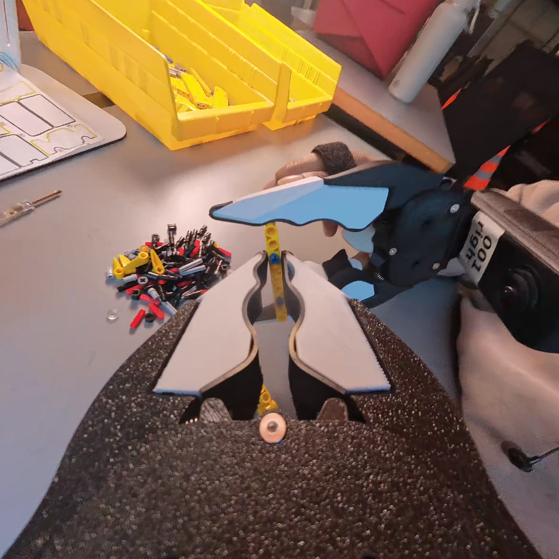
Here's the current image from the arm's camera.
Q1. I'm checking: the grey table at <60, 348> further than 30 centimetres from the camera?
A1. No

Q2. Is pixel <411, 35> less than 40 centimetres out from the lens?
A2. No

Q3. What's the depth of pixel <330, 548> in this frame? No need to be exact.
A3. 4 centimetres

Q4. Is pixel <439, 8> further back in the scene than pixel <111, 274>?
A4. Yes

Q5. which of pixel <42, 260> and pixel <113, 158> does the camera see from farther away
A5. Pixel <113, 158>

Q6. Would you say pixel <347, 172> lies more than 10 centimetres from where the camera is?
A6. Yes

